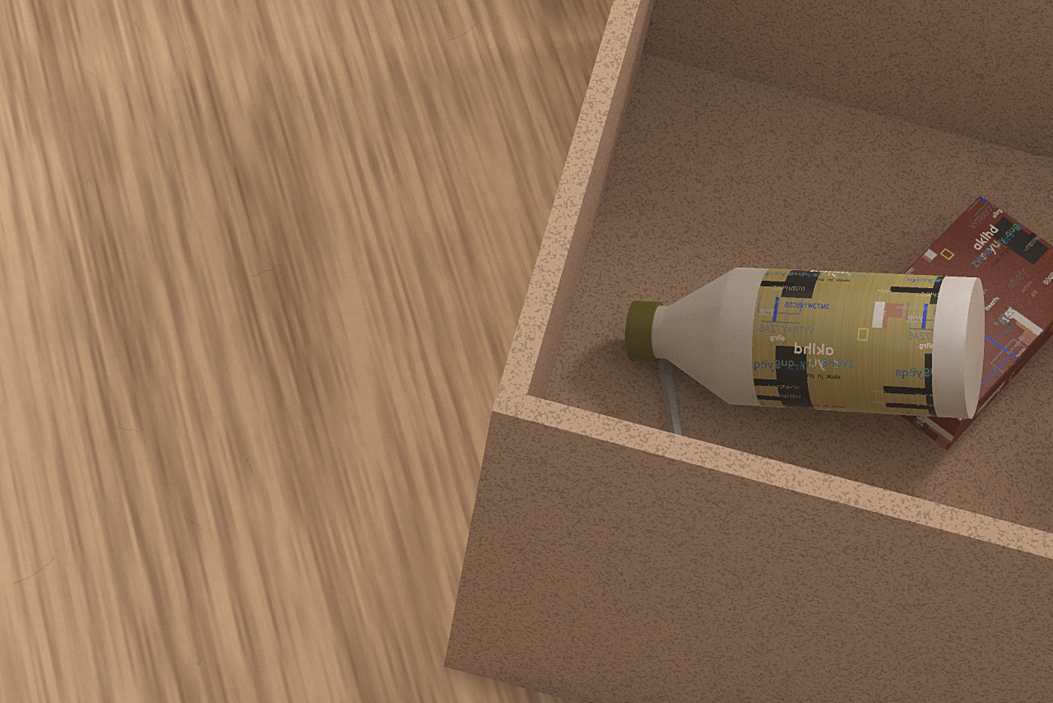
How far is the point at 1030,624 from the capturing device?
0.982 meters

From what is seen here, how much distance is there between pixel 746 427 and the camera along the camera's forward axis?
47.95 inches

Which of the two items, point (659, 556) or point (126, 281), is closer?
point (659, 556)

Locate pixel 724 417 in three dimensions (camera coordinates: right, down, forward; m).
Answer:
(0.098, 0.033, 1.220)

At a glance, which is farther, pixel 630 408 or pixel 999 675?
pixel 630 408

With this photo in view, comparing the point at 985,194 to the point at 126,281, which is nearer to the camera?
the point at 126,281

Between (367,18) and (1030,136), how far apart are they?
364 mm

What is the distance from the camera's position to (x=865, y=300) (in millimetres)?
1158

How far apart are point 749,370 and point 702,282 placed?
4.04 inches

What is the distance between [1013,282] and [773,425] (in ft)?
0.486

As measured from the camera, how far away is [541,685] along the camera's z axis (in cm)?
112.2

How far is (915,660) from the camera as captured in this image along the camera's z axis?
3.365 feet

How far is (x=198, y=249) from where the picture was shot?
1.244m

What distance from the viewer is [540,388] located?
111.4 centimetres

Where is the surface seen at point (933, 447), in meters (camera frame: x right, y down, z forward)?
(0.202, 0.048, 1.224)

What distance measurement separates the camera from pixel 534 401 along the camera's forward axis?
3.127 ft

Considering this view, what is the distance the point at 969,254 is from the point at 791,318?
0.144 m
